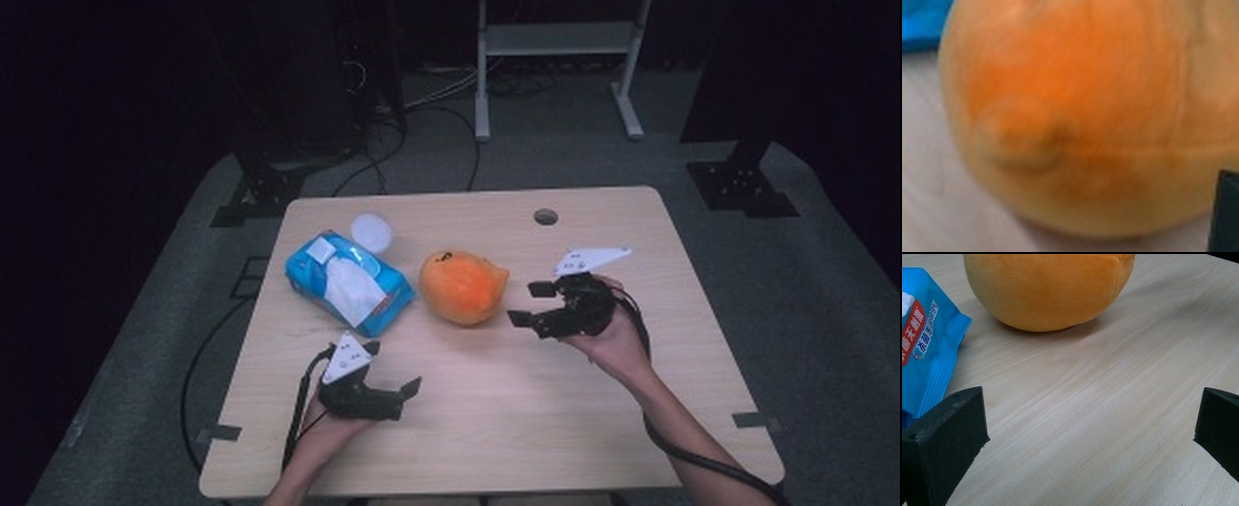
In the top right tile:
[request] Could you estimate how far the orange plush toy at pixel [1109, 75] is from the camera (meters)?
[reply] 0.170 meters.
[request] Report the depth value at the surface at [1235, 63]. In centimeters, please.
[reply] 19.0 centimeters.
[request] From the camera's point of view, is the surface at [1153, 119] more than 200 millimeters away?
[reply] No.
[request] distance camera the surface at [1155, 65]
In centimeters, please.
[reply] 17.5 centimeters.
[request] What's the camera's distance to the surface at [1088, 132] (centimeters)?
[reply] 16.8 centimeters.
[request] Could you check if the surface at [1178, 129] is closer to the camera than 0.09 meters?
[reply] No.
